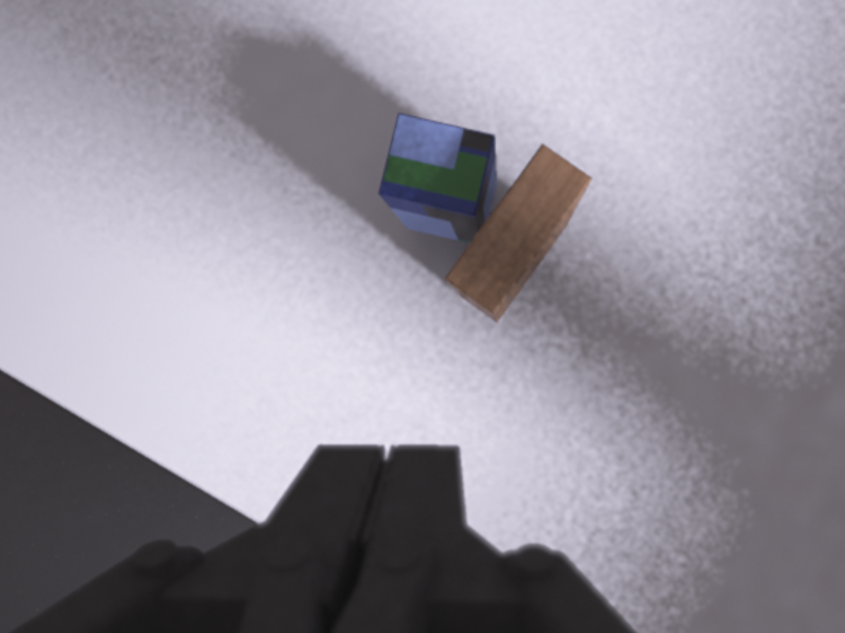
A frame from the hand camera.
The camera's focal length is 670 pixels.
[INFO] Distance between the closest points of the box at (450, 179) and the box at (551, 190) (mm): 7mm
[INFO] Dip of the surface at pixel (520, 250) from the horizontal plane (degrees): 0°
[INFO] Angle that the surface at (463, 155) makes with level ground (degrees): 0°
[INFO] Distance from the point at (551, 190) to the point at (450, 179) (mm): 42mm
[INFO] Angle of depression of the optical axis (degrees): 83°
